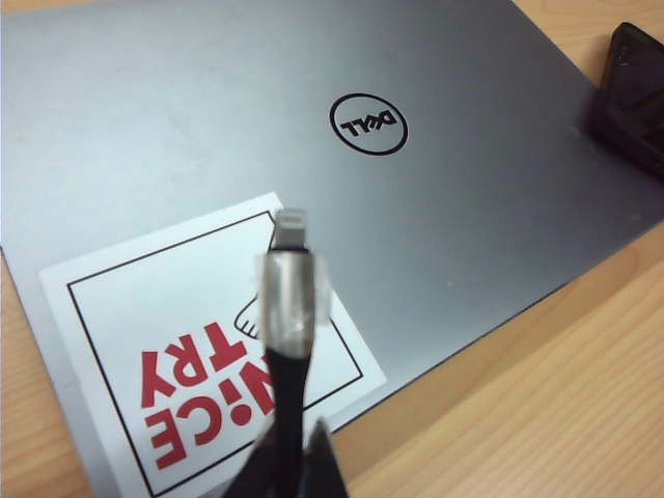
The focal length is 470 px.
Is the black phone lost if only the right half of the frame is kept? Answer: No.
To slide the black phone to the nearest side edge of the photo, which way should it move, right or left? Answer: Right.
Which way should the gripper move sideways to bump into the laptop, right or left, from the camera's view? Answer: Right.
